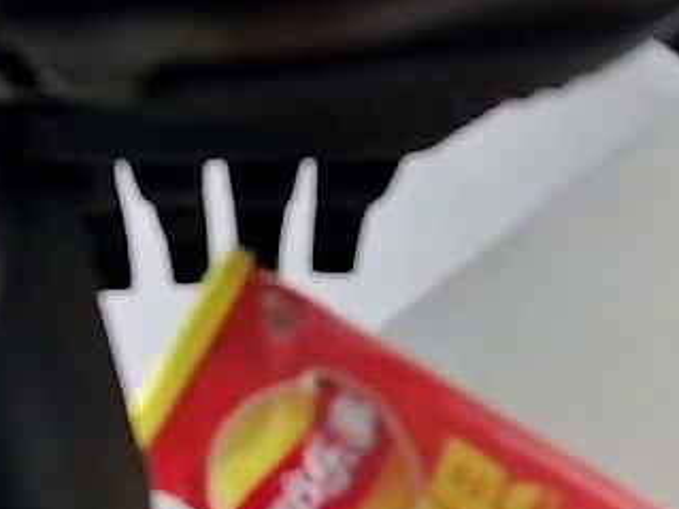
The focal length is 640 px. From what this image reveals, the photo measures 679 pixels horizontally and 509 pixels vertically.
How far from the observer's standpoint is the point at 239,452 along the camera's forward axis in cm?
14.6

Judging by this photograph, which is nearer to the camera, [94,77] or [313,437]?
[94,77]

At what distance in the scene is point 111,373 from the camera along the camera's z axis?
0.08 metres

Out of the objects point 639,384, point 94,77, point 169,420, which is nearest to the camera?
point 94,77

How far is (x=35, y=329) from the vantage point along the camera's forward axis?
0.06 metres

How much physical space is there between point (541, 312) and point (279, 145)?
47.9 cm

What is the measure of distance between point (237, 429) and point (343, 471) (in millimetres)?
26

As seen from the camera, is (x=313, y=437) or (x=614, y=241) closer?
(x=313, y=437)

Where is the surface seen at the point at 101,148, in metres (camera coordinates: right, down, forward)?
(-0.024, -0.011, 0.062)

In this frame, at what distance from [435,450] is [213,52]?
12.2 centimetres

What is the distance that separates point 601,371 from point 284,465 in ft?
0.95

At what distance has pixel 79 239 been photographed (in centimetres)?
7.1

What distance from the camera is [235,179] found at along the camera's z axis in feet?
0.41

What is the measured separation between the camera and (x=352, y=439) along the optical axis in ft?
0.48

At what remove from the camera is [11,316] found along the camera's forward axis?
58 millimetres

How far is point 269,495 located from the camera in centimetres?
14.7

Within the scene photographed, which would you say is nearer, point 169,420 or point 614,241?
point 169,420

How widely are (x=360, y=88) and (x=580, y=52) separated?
18 mm

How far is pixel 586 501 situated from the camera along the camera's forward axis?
15.7cm

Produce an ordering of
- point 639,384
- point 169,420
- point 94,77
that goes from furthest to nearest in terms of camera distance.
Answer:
1. point 639,384
2. point 169,420
3. point 94,77

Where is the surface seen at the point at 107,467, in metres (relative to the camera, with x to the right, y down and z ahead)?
(-0.028, 0.026, 0.073)

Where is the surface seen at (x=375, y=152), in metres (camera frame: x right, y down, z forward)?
(0.004, -0.011, 0.071)

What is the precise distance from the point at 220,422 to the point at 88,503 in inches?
3.09
